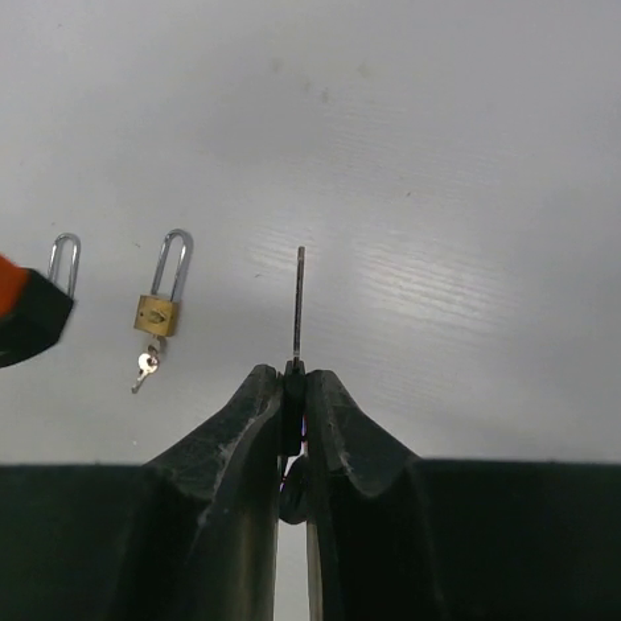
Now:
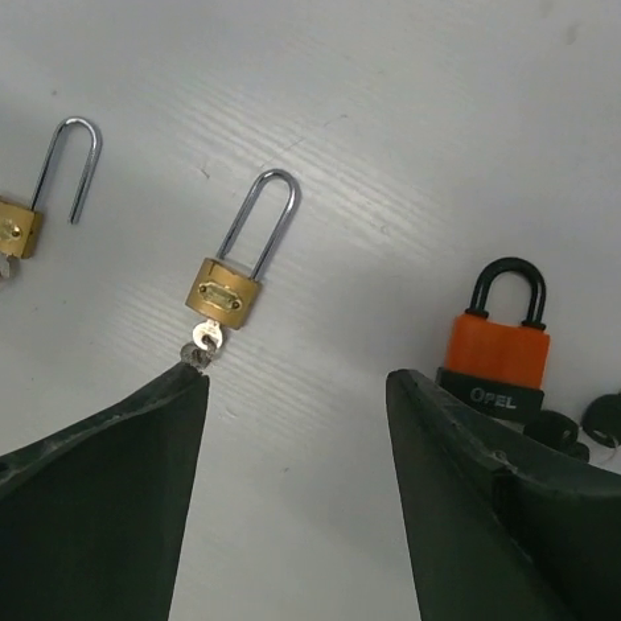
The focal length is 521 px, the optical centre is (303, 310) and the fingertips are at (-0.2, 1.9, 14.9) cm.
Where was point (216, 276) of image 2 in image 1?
[146, 304]
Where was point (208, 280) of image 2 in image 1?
[142, 308]
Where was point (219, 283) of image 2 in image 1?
[149, 307]
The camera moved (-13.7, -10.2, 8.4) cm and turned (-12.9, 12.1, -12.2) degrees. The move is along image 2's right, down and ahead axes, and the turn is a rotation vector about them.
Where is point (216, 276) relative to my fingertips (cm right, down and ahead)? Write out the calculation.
In image 1: (146, 304)
Lens distortion: small
Without the rotation = (146, 304) rotated by (12.9, -12.1, 12.2) degrees = (26, 128)
Disparity in x = 26 - 216 = -190 px
Pixels from centre = 26 - 303 = -277 px
Depth = (focal length * move right - pixels from centre * move ahead) / disparity = (521 * (-13.7) - (-277) * 8.4) / (-190) = (-7137.7 - (-2326.8)) / (-190) = -4810.9 / (-190) = 25.3 cm
Right of the camera = (x - centre x) * depth / focal length = (216 - 303) * 25.3 / 521 = -4.2 cm
Down from the camera = (y - centre y) * depth / focal length = (276 - 310) * 25.3 / 521 = -1.7 cm
From the fingertips = (right, down, depth) - fingertips = (-4.2, -1.7, 25.3) - (-0.2, 1.9, 14.9) = (-4.0, -3.6, 10.4) cm
Between the fingers? no
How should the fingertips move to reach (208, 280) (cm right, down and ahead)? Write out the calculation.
In image 1: (142, 308)
Lens distortion: small
Without the rotation = (142, 308) rotated by (12.9, -12.1, 12.2) degrees = (21, 131)
Disparity in x = 21 - 208 = -187 px
Pixels from centre = 21 - 303 = -282 px
Depth = (focal length * move right - pixels from centre * move ahead) / disparity = (521 * (-13.7) - (-282) * 8.4) / (-187) = (-7137.7 - (-2368.8)) / (-187) = -4768.9 / (-187) = 25.5 cm
Right of the camera = (x - centre x) * depth / focal length = (208 - 303) * 25.5 / 521 = -4.6 cm
Down from the camera = (y - centre y) * depth / focal length = (280 - 310) * 25.5 / 521 = -1.5 cm
From the fingertips = (right, down, depth) - fingertips = (-4.6, -1.5, 25.5) - (-0.2, 1.9, 14.9) = (-4.4, -3.4, 10.6) cm
Between the fingers? no
